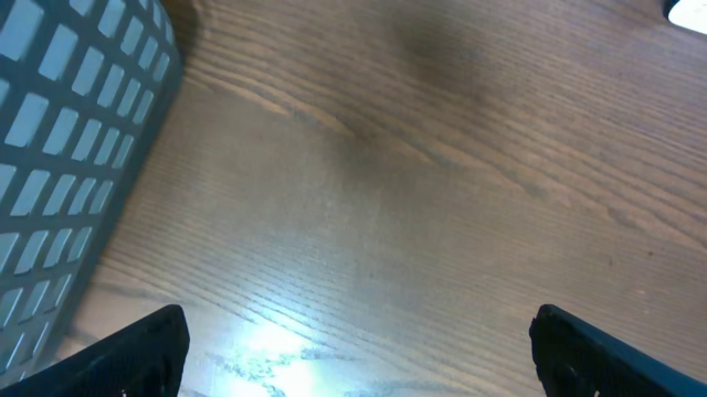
- How much space is there between your fingertips and the grey plastic basket at pixel <92, 67>?
- 20.9 centimeters
